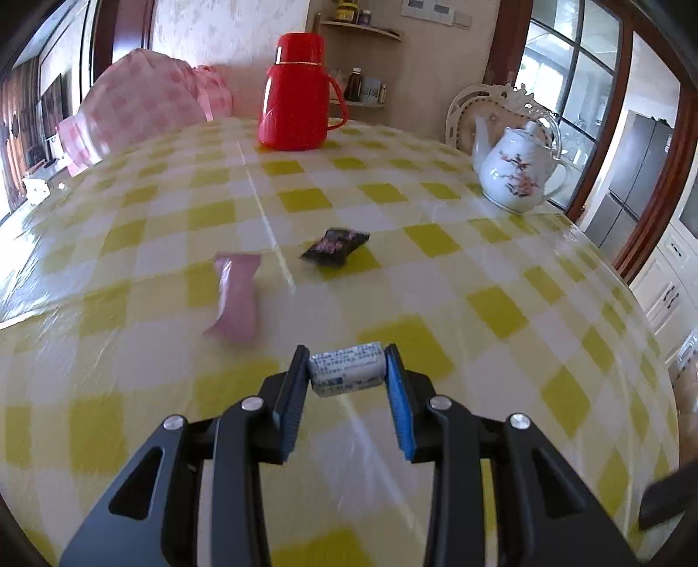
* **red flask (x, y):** (297, 91)
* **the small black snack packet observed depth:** 22.4 centimeters
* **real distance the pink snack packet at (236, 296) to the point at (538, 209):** 61.7 centimeters
